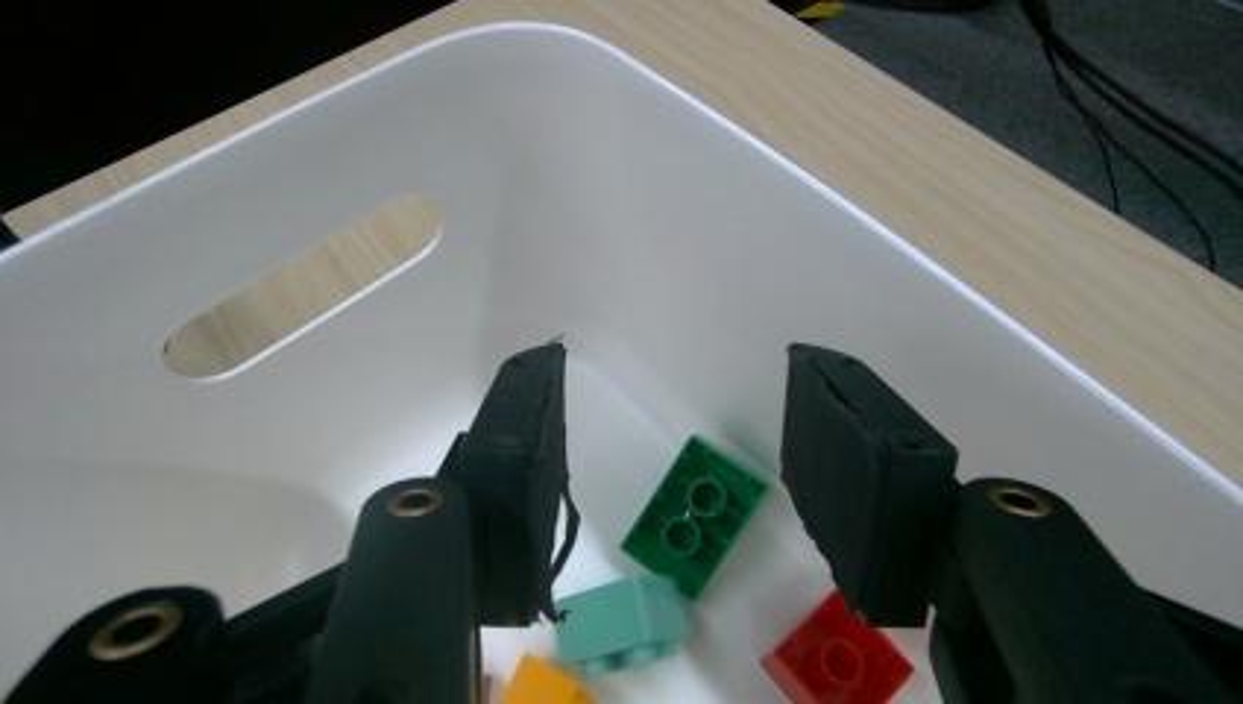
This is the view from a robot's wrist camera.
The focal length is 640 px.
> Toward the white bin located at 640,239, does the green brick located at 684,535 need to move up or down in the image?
Up.
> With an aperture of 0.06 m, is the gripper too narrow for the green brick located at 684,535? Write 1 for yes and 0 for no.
0
